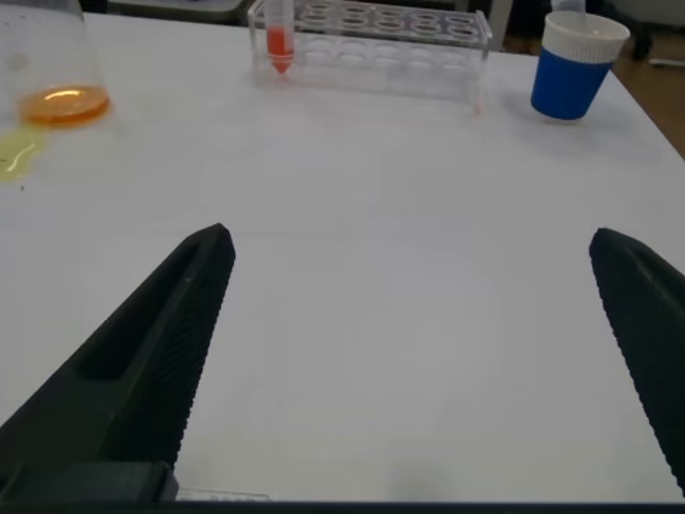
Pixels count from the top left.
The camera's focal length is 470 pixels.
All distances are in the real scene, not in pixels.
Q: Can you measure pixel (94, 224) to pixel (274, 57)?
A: 259 millimeters
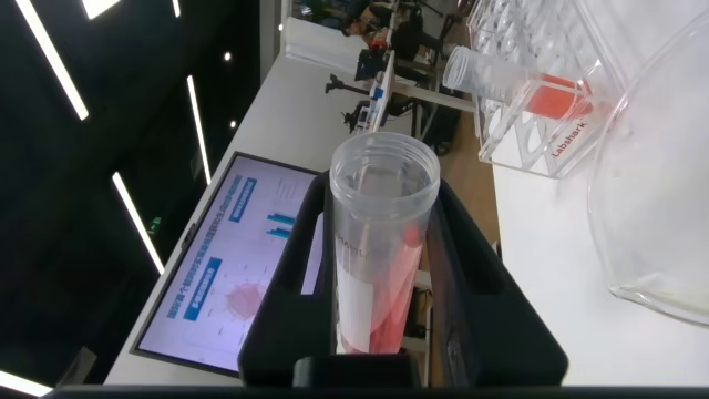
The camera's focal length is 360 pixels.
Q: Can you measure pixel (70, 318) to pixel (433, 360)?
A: 3790 millimeters
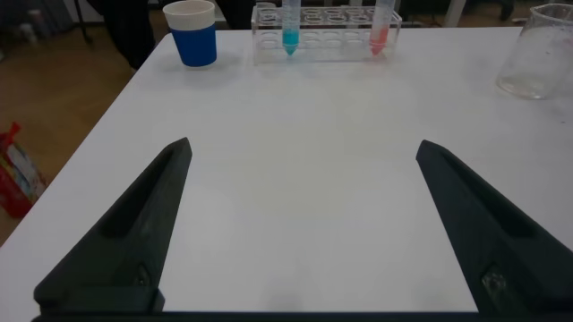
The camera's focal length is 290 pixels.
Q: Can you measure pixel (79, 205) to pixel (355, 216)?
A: 268 millimeters
